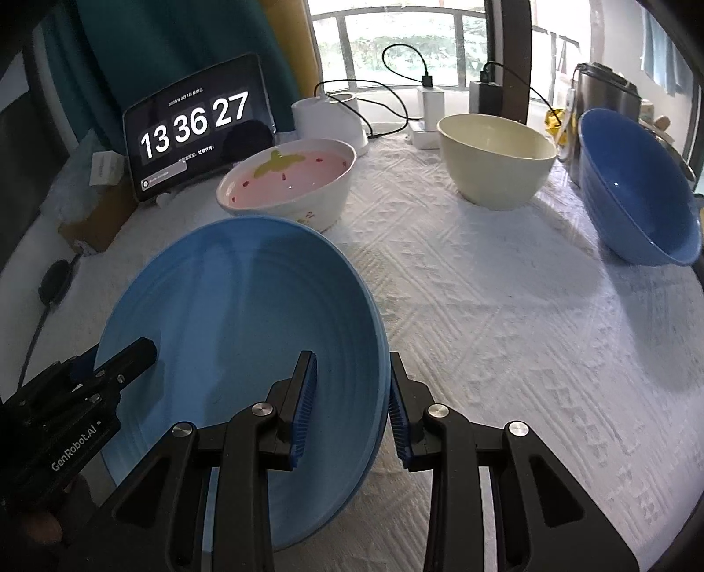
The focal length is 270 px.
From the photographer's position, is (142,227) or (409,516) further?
(142,227)

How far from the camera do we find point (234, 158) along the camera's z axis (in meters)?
0.33

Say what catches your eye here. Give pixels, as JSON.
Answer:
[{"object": "steel kettle", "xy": [605, 95]}]

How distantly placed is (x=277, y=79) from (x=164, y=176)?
0.22 meters

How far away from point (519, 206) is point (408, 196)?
113mm

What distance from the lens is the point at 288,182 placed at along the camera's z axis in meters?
0.26

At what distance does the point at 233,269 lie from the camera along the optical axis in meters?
0.18

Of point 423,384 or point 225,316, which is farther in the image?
point 225,316

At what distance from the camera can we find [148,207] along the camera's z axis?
33.5 cm

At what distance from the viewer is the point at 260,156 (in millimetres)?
236

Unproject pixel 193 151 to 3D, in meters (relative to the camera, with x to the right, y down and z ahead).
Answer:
(-0.228, -0.200, 0.315)

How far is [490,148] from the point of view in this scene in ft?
0.78

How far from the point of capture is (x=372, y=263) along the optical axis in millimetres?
201

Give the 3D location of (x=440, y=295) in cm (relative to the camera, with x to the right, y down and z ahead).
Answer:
(6.2, 0.6, 17.4)

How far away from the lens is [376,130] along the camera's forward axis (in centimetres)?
35.2

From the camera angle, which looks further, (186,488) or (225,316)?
(225,316)

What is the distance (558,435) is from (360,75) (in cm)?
200.7

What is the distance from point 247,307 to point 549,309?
8.24 inches
